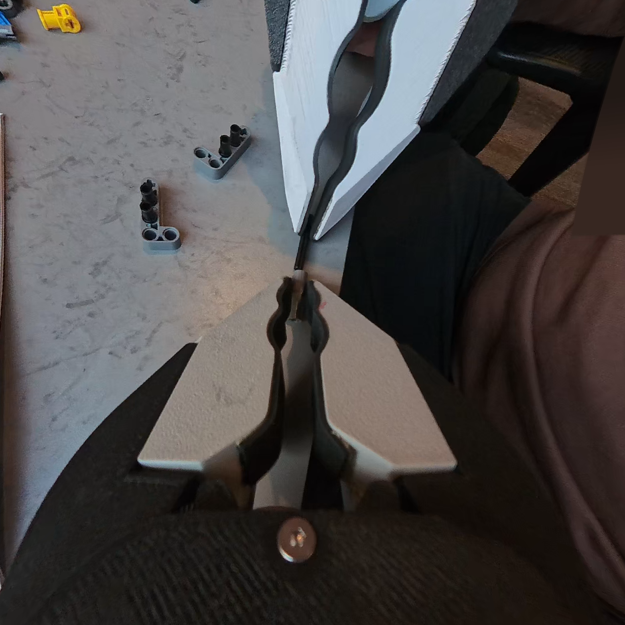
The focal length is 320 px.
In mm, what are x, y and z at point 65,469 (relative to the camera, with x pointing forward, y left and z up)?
(61, 48, -31)

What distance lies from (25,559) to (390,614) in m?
0.06

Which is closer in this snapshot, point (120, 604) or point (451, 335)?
point (120, 604)

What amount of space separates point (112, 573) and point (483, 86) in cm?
88.8

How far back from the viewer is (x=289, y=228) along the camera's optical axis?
0.533 ft

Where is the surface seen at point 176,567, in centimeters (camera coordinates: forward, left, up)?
(4.6, 2.0, -3.7)

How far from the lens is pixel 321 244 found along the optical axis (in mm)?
165

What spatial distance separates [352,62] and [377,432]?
0.23 metres

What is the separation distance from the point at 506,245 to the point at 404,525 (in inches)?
12.50

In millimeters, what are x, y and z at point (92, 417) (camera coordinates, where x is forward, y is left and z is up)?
(118, 83, -39)

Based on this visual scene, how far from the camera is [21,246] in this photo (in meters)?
0.13

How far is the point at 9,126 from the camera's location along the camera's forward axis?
5.37 inches

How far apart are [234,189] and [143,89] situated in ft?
0.22

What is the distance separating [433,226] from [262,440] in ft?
0.92

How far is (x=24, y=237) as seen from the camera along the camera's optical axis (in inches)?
5.00

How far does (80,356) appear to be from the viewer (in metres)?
0.12

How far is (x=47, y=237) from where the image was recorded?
12.9 cm

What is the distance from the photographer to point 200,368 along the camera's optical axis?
0.09 meters

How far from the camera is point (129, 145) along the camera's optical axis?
150 mm
